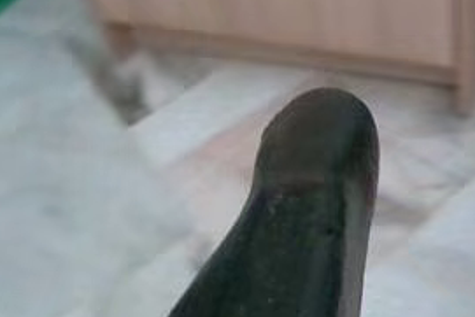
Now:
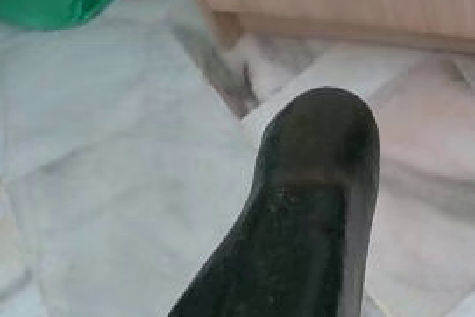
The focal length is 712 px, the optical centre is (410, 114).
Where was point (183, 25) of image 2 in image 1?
[75, 38]
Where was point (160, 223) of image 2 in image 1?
[38, 225]
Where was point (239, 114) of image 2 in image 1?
[127, 123]
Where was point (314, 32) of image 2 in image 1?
[207, 48]
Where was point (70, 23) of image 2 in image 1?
out of view
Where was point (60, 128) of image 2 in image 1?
out of view
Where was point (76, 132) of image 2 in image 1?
out of view
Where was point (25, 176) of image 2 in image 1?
out of view
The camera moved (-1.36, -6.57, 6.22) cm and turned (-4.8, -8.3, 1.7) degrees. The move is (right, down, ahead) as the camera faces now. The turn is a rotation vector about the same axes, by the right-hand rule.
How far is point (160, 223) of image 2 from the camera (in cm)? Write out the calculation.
In image 1: (38, 225)
Lens distortion: small
With the camera's turn undone = (38, 225) rotated by (4.8, 8.3, -1.7) degrees = (166, 168)
Disparity in y = 168 - 223 = -55 px
Pixels from centre = 168 - 114 = 54 px
Depth = (focal length * move down - pixels from centre * move ahead) / disparity = (712 * (-6.57) - 54 * 6.22) / (-55) = (-4677.84 - 335.88) / (-55) = -5013.72 / (-55) = 91.2 cm
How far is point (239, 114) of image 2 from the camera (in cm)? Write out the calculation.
In image 1: (127, 123)
Lens distortion: small
With the camera's turn undone = (127, 123) rotated by (4.8, 8.3, -1.7) degrees = (240, 71)
Disparity in y = 71 - 114 = -43 px
Pixels from centre = 71 - 114 = -43 px
Depth = (focal length * move down - pixels from centre * move ahead) / disparity = (712 * (-6.57) - (-43) * 6.22) / (-43) = (-4677.84 - (-267.46)) / (-43) = -4410.38 / (-43) = 102.6 cm
